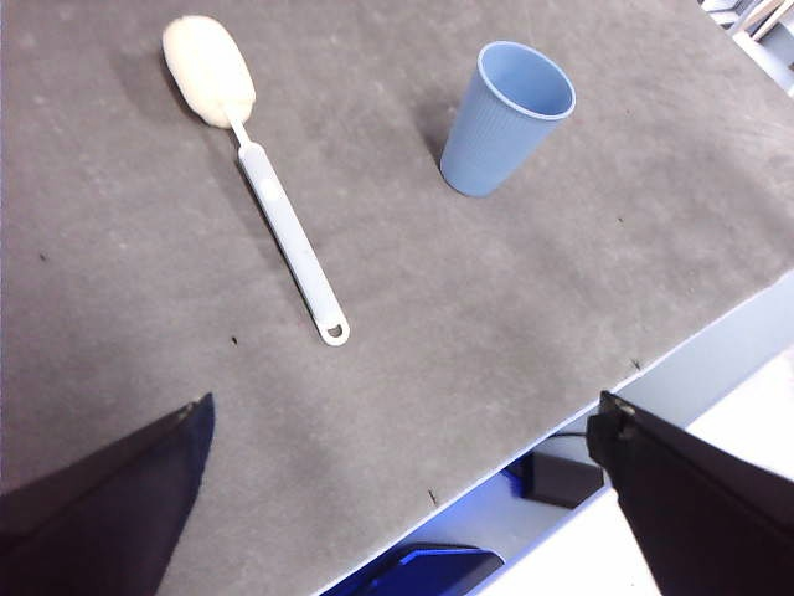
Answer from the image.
Question: After a horizontal flip of the image, would the cup at (511, 83) sit on the right side of the handle at (302, 260)?
Answer: no

Question: Which side of the handle at (302, 260) is the midpoint between the handle at (302, 260) and the cup at (511, 83), right or left?
Answer: right

